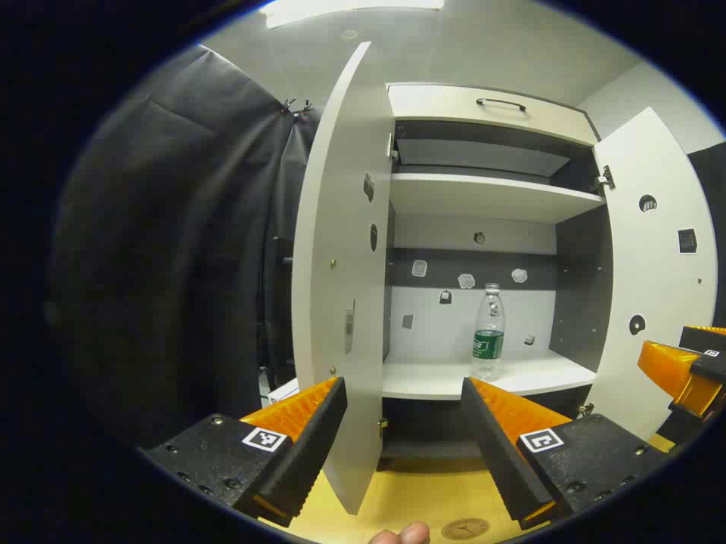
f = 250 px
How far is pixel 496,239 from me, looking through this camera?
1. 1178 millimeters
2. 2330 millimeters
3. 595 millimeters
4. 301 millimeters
3. 595 millimeters
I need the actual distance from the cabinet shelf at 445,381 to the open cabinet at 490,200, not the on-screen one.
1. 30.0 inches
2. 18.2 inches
2. 18.2 inches
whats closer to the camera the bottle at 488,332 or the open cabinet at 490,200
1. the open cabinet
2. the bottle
2. the bottle
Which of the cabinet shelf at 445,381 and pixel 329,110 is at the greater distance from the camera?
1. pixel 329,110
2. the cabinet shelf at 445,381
2. the cabinet shelf at 445,381
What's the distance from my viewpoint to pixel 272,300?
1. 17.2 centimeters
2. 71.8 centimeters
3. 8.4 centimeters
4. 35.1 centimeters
2. 71.8 centimeters
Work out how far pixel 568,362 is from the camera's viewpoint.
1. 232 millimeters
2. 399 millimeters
2. 399 millimeters
